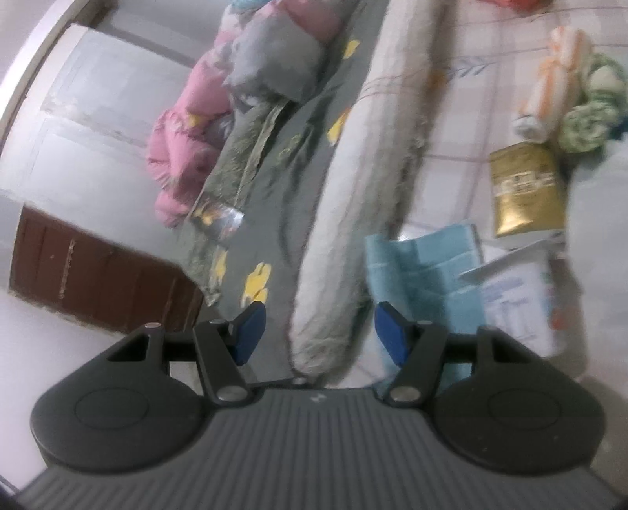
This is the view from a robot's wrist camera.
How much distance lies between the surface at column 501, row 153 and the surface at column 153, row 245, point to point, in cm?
Roughly 276.3cm.
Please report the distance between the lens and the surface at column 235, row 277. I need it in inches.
Roughly 17.6in.
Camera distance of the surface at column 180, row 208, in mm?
Roughly 1272mm.
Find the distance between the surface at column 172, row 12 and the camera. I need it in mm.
Roughly 2206mm.
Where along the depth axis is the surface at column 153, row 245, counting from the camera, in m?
Roughly 2.388m.
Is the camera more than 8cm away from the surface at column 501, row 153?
Yes.
